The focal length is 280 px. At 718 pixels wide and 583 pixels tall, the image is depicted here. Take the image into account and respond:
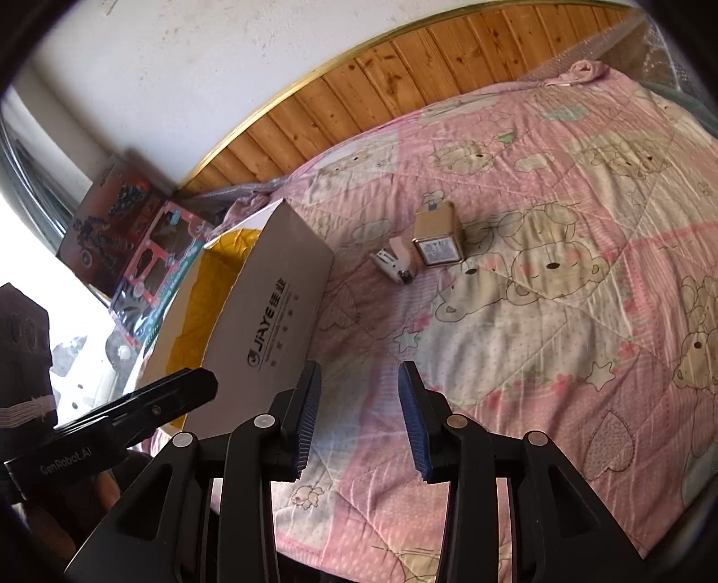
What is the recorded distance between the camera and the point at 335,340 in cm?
32.0

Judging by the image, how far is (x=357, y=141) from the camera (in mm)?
626

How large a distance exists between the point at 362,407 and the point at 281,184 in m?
0.739

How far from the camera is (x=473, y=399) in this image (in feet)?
0.652

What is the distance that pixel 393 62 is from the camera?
0.458m

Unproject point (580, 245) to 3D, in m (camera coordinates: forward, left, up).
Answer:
(0.205, -0.224, 0.051)

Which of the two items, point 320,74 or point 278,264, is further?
point 320,74

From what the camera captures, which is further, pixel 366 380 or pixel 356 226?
pixel 356 226

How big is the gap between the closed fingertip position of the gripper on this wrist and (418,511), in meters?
0.146

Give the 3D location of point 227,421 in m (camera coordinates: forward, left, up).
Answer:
(0.219, 0.119, -0.115)

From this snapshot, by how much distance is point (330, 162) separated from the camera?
0.663m

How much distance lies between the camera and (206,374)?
0.429 ft

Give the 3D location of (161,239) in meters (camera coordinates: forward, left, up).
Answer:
(0.769, 0.670, 0.200)

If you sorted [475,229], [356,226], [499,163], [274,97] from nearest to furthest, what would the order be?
[475,229], [499,163], [356,226], [274,97]

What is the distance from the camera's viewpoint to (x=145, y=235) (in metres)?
0.773

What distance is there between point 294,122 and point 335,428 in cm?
71.7

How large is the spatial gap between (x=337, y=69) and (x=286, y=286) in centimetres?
55.2

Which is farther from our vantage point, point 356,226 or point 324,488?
point 356,226

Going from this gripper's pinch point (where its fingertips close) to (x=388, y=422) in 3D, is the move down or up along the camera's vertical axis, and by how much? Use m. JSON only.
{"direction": "down", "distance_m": 0.076}

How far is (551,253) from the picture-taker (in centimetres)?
22.3

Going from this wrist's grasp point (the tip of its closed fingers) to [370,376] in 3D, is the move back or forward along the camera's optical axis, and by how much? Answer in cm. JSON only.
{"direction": "forward", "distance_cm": 13.7}

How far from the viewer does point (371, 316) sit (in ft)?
1.018

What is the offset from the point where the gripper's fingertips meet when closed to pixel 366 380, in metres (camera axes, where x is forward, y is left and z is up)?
(0.137, -0.010, -0.046)

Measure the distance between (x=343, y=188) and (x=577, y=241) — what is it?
0.439 metres

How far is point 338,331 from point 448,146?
37.4 centimetres

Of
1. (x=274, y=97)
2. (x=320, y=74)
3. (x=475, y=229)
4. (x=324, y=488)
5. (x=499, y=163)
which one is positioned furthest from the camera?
(x=274, y=97)

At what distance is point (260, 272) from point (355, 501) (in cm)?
24.9
